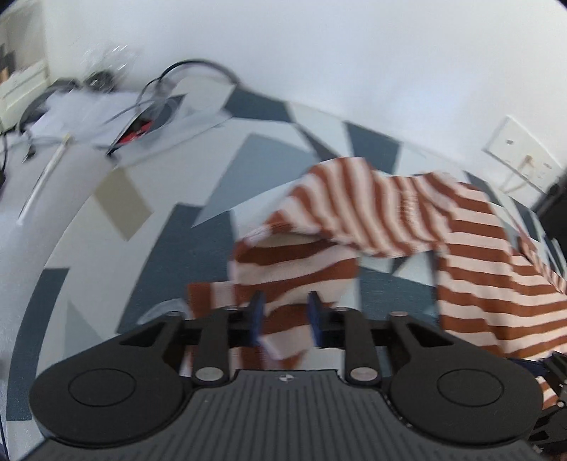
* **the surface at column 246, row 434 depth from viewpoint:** 4.1cm.
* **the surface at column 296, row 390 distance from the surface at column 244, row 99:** 40.3cm.
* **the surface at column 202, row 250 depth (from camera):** 21.9cm.
